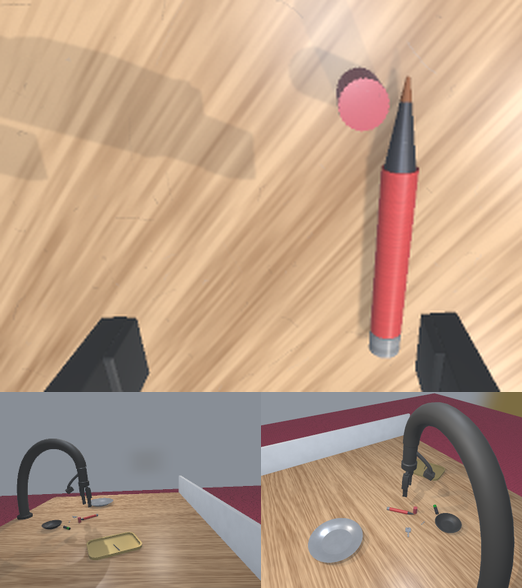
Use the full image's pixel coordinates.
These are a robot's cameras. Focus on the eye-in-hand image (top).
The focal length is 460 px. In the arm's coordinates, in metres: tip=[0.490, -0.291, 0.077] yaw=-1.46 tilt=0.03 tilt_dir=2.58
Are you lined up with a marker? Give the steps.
Marker: at (394, 232)
Where the gripper would land: (299, 199)
Gap right in the picture ≈ 0.040 m
Gap up in the picture ≈ -0.010 m
Picture right, in the arm's axes = (cos(yaw), sin(yaw)) = (cos(-1.46), sin(-1.46)) = (0.111, -0.994)
Picture up, in the arm's axes = (-sin(yaw), cos(yaw)) = (0.994, 0.111)
Move = gap right × picture right + gap up × picture up = 0.040 × (0.111, -0.994) + (-0.010) × (0.994, 0.111) = (-0.006, -0.041) m
Target = tip + move = (0.490, -0.291) + (-0.006, -0.041) = (0.484, -0.332) m
Length of the move = √((-0.006)² + (-0.041)²) = 0.041 m
Lined up (within 0.02 m)? 0.041 ≥ 0.02, so no
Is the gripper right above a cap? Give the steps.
Cap: at (360, 100)
Where the gripper would land: (299, 199)
Gap right in the picture ≈ 0.023 m
Gap up in the picture ≈ 0.048 m
Picture right, in the arm's axes = (cos(yaw), sin(yaw)) = (cos(-1.46), sin(-1.46)) = (0.111, -0.994)
Picture up, in the arm's axes = (-sin(yaw), cos(yaw)) = (0.994, 0.111)
Move = gap right × picture right + gap up × picture up = 0.023 × (0.111, -0.994) + 0.048 × (0.994, 0.111) = (0.050, -0.018) m
Target = tip + move = (0.490, -0.291) + (0.050, -0.018) = (0.540, -0.309) m
Length of the move = √(0.050² + (-0.018)²) = 0.053 m
Lined up (within 0.02 m)? 0.053 ≥ 0.02, so no
